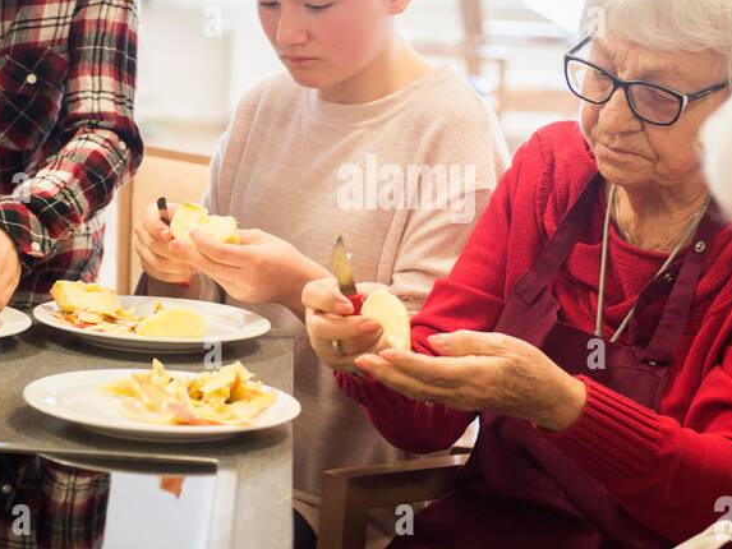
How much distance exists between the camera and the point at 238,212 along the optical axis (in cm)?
244

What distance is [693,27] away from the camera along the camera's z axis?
1.78 metres

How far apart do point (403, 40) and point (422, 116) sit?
0.71 ft

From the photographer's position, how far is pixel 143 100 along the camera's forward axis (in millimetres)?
7830

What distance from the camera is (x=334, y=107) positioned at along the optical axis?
2356mm

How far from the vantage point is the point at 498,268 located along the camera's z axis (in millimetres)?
1996

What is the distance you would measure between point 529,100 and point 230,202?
463 centimetres

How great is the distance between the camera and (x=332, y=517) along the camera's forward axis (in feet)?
6.10

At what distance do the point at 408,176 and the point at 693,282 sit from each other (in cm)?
58

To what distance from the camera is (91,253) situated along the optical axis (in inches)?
89.7

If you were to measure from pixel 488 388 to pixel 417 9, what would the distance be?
6.62 m

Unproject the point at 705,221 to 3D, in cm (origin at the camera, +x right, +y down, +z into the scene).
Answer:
(39, -6, 184)

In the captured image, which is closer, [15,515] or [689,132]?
[15,515]

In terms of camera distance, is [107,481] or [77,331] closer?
[107,481]

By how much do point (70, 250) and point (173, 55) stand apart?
5806mm

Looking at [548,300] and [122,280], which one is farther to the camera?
[122,280]

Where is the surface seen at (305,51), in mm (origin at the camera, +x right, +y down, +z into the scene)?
(-85, -318, 2272)

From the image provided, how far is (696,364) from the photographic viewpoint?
5.84ft

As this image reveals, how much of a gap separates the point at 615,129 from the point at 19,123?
83 centimetres

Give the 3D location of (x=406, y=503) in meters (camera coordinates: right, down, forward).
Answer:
(0.05, 0.27, 1.91)

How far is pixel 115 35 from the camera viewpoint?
2.13 m

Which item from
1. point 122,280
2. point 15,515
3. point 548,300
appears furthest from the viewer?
point 122,280

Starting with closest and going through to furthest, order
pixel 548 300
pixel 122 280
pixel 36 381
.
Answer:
pixel 36 381 → pixel 548 300 → pixel 122 280
